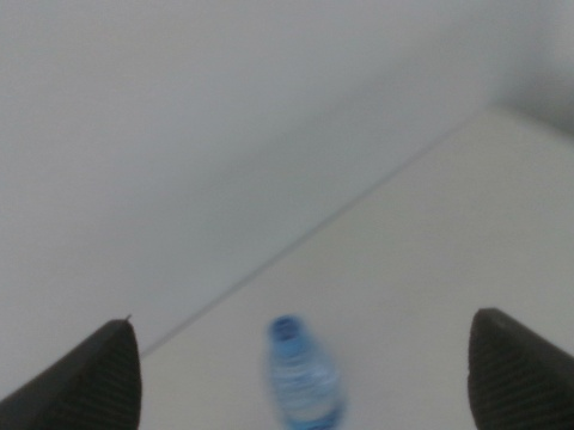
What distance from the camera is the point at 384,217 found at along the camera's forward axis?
0.716 meters

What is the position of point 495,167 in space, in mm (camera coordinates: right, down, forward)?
(283, -64, 737)

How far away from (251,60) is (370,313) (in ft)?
1.022

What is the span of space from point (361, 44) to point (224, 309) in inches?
13.84

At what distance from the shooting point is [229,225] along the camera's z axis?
62.3cm

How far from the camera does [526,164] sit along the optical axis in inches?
28.81

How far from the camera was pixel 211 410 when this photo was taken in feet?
1.913

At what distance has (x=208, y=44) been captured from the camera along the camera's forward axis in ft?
1.561

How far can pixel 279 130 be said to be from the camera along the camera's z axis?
58.9 cm

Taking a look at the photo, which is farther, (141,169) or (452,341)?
(452,341)

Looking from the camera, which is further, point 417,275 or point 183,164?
point 417,275

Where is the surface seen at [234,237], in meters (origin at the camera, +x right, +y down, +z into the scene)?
(-0.062, 0.026, 0.643)

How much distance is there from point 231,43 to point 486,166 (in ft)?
1.373

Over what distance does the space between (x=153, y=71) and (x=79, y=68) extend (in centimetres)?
6.2

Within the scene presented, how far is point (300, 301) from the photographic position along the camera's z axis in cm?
65.6

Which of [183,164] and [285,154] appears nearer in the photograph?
[183,164]

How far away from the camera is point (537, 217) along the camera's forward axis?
2.190 feet
